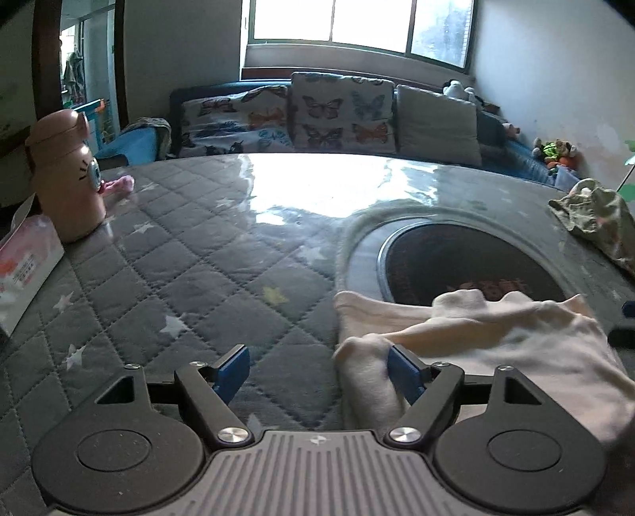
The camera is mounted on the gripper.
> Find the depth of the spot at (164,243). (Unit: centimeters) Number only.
26
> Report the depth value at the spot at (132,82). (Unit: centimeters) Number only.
129
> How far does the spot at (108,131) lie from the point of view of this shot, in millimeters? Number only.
2569
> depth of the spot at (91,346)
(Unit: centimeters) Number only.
17
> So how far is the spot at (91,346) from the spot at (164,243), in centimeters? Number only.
13
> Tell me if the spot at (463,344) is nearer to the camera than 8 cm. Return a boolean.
false
